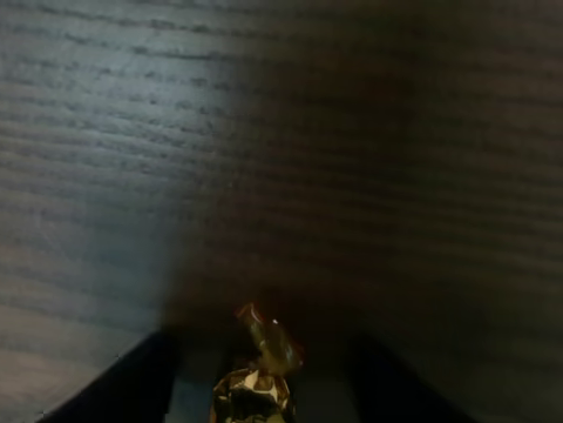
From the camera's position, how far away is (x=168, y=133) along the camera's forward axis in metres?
0.08

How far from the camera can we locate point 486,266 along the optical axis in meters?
0.09

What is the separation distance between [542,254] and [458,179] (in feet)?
0.09

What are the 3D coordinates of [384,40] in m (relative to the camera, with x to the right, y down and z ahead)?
(0.020, -0.034, 0.078)

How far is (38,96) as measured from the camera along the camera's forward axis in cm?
7.8

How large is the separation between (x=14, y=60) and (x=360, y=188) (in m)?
0.08

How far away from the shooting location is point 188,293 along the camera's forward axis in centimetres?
9.1

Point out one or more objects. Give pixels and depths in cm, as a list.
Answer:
- gold candy [255, 394]: 8.4 cm

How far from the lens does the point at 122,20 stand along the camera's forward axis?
7.4 centimetres

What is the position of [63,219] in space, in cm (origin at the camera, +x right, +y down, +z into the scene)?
(-4.9, 0.2, 8.5)

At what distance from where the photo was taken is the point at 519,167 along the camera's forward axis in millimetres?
85

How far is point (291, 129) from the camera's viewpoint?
0.08 meters

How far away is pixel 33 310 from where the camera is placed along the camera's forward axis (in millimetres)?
91

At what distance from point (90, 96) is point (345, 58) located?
0.173ft
